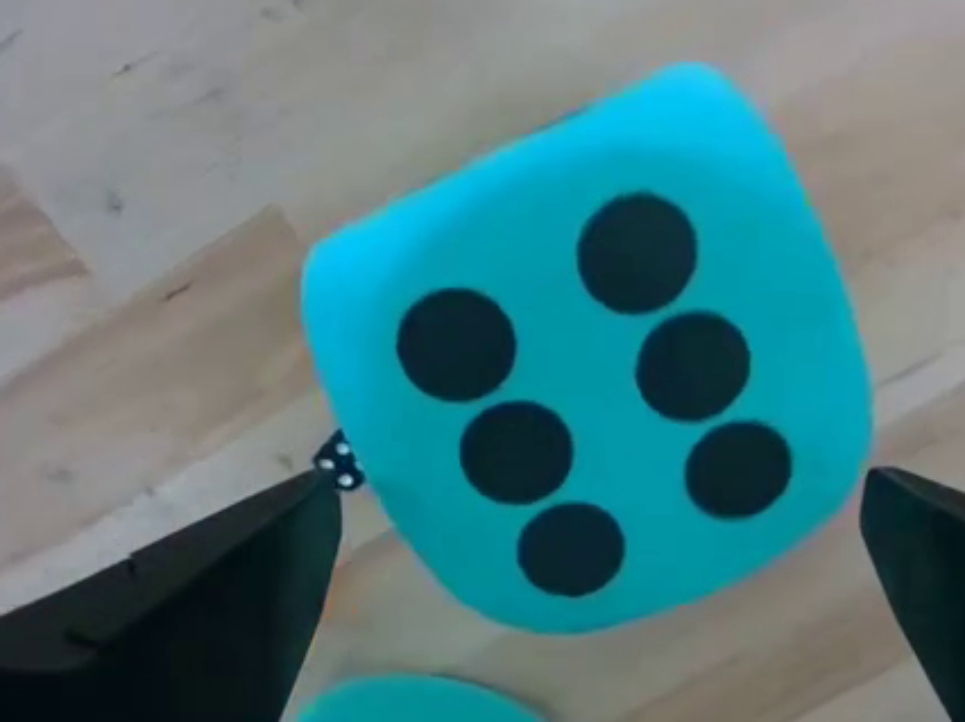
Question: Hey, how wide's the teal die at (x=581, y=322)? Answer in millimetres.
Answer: 76 mm.

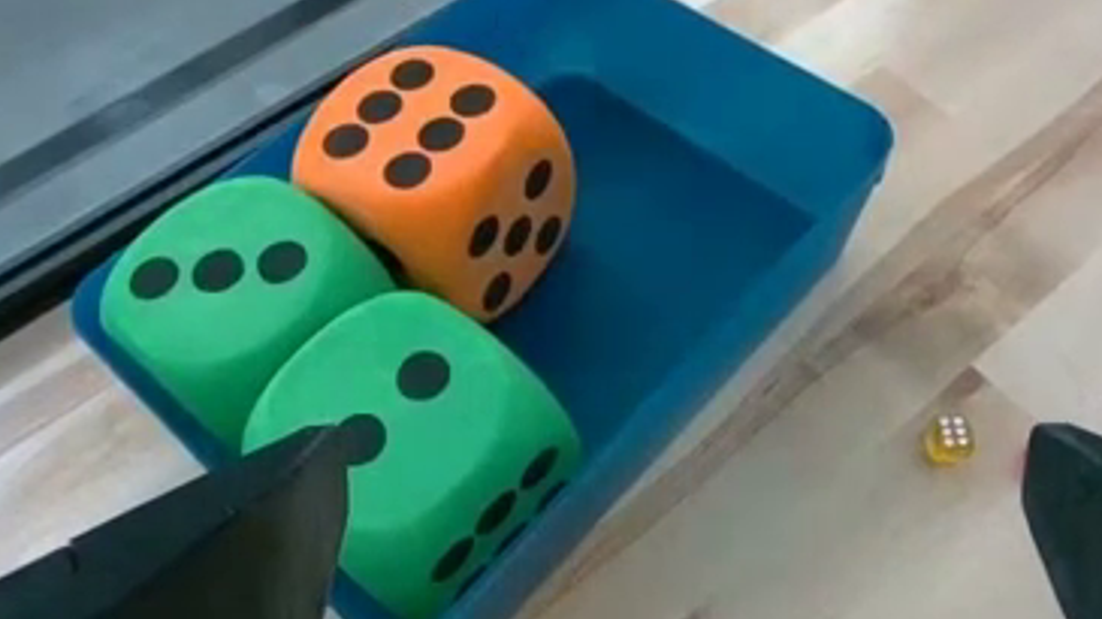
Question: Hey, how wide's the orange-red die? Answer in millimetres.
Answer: 102 mm.

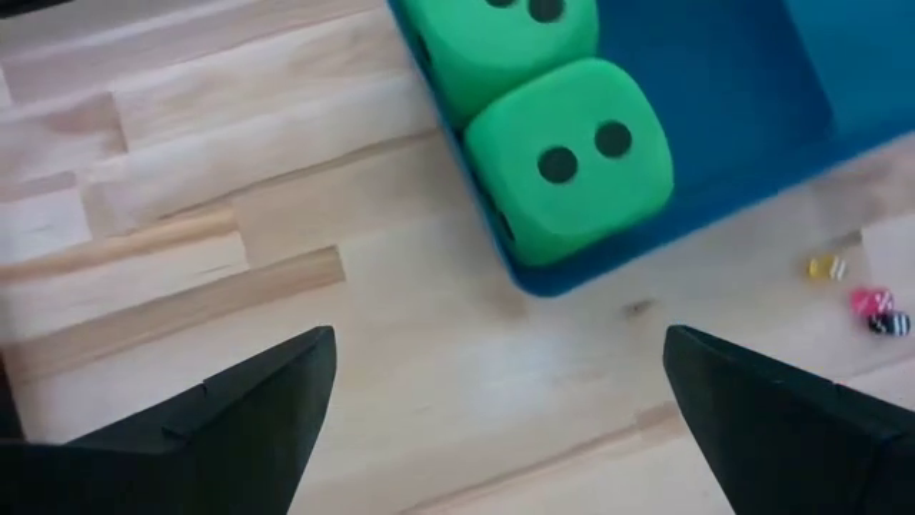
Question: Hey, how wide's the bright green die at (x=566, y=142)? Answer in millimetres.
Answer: 81 mm.

